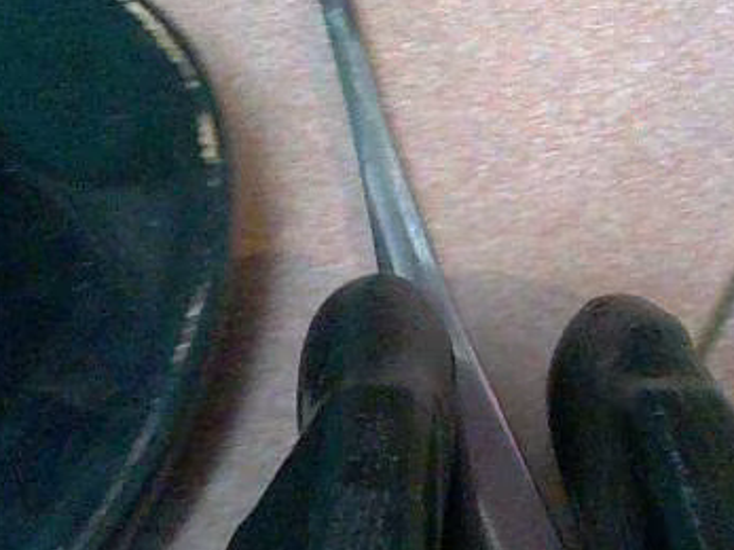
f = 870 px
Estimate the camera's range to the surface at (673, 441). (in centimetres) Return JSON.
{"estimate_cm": 6.8}

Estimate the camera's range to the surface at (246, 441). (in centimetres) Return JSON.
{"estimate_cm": 10.8}

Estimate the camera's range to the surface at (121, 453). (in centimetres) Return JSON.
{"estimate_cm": 10.1}

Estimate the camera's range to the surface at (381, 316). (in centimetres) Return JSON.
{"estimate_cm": 9.7}

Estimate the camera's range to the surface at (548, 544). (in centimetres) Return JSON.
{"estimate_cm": 9.0}

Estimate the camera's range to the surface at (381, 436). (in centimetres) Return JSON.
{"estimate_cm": 6.9}

